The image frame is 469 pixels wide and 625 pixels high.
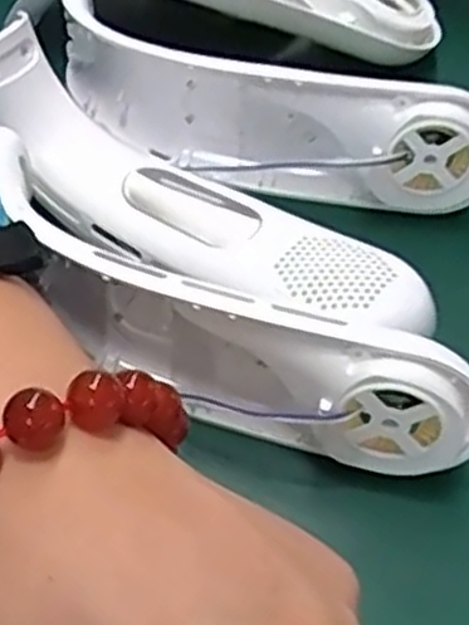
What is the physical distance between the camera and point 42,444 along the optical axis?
0.639 ft

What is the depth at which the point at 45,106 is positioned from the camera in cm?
35.8

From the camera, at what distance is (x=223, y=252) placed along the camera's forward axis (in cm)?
32.8

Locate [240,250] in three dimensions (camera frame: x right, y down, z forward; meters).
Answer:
(0.002, -0.022, 0.328)

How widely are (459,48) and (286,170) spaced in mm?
172

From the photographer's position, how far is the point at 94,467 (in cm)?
19.7

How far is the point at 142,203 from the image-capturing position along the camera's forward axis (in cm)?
34.7

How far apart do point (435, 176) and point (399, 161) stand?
0.049 ft

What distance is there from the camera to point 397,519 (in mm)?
291

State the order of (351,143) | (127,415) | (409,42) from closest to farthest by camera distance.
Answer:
(127,415) → (351,143) → (409,42)

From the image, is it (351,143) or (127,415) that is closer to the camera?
(127,415)

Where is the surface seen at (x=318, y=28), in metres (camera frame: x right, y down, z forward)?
(0.036, -0.125, 0.401)

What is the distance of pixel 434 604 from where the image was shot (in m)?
0.273

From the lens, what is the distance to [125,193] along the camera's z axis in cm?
34.9

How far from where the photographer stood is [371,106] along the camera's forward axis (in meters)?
0.341

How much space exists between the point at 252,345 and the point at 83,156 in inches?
5.03

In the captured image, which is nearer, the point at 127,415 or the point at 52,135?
the point at 127,415

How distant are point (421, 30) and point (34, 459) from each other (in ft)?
0.962

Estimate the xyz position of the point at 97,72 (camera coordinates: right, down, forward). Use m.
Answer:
(-0.062, -0.107, 0.394)

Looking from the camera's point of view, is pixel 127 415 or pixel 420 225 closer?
pixel 127 415

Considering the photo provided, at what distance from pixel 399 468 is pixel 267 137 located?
5.84 inches

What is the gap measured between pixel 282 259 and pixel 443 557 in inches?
4.48

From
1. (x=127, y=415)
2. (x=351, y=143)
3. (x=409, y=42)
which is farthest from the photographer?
(x=409, y=42)
